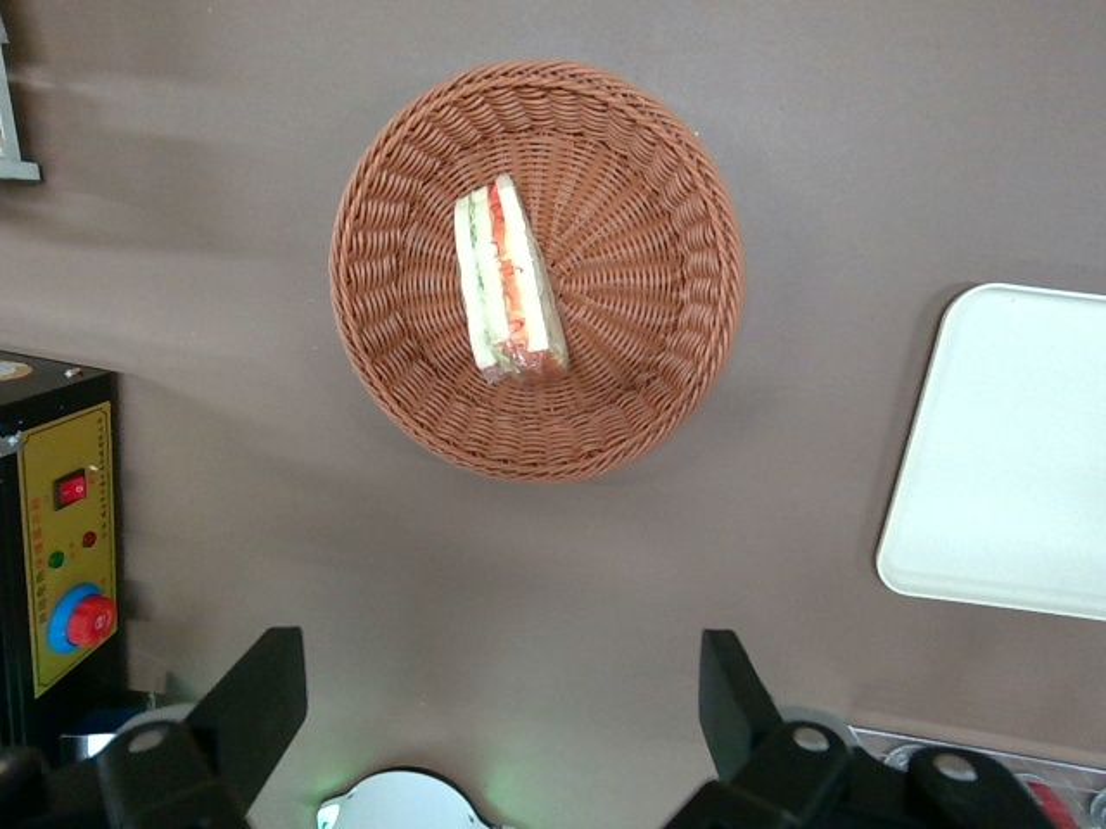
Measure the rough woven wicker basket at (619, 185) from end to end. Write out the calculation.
Real size ≈ 28.7 cm
Opposite edges: (536, 63), (536, 479)
Size in pixels = 479 − 63 = 416 px
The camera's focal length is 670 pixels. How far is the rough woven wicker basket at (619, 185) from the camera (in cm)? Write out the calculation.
Distance = focal length × real size / size in pixels = 670 × 28.7 / 416 = 46.2 cm
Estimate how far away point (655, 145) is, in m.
0.45
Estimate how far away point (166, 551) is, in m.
0.62
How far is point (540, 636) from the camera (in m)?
0.62
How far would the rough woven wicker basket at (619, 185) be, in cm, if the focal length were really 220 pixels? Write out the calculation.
Distance = focal length × real size / size in pixels = 220 × 28.7 / 416 = 15.2 cm
